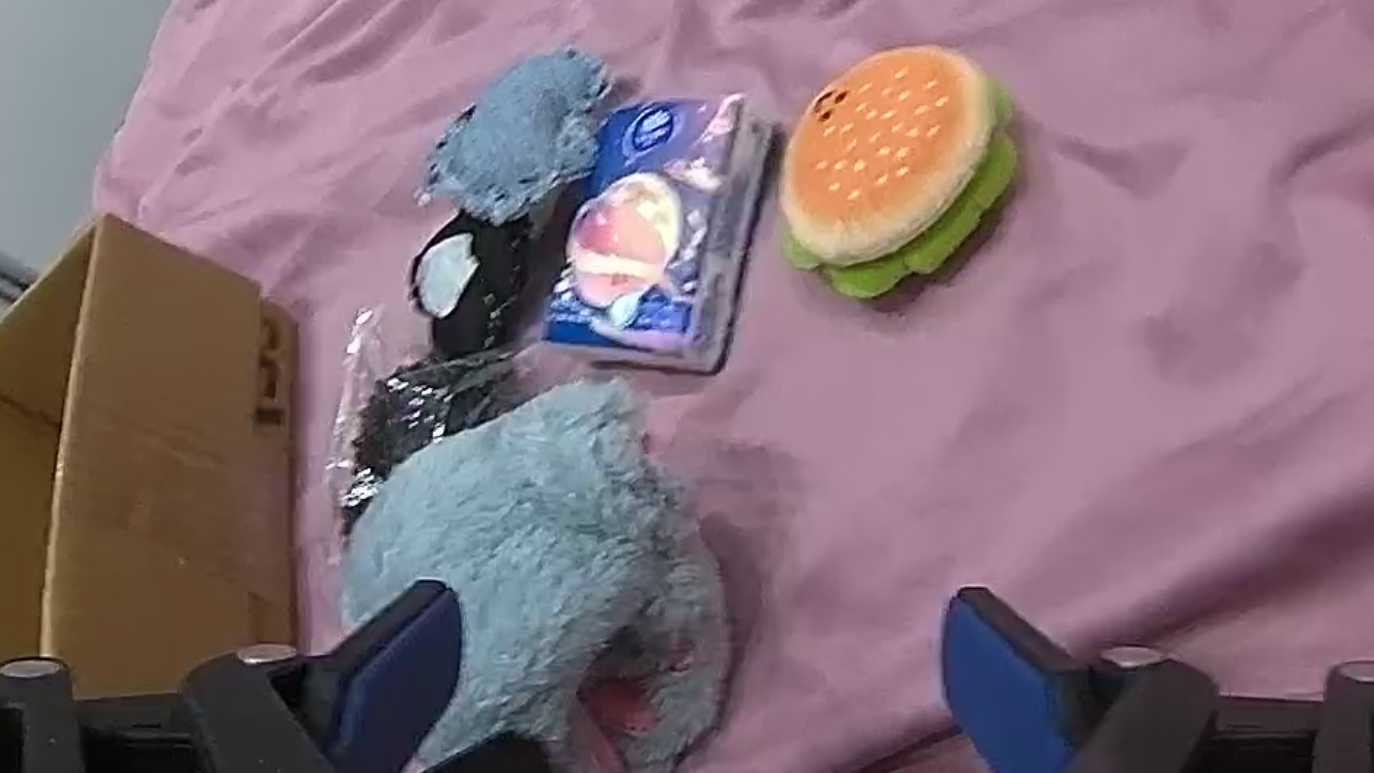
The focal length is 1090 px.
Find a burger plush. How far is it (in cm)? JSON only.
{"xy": [900, 152], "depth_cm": 23.6}
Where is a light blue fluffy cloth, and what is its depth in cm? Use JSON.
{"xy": [576, 560], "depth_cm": 21.0}
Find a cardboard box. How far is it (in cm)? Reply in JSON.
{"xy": [105, 521], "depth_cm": 29.3}
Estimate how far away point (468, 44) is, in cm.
40.6
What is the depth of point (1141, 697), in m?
0.086
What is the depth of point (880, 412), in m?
0.247
